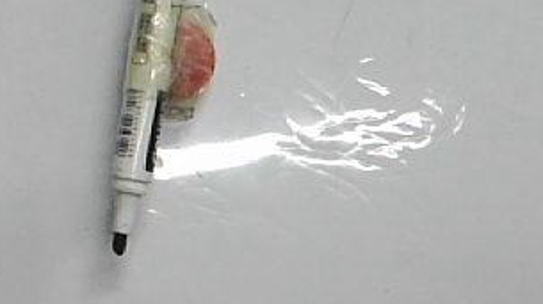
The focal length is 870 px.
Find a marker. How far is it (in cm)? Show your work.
Position in the image: (134, 148)
Endpoints: (129, 50), (171, 57)
Apparent span = sqrt((171 - 129)**2 + (57 - 50)**2) = 43 px
Real span ~ 1.5 cm
Depth = focal length * real span / apparent span = 870 * 1.5 / 43 = 30.3 cm
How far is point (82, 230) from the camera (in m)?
0.32
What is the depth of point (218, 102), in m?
0.33
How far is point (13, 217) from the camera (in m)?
0.32
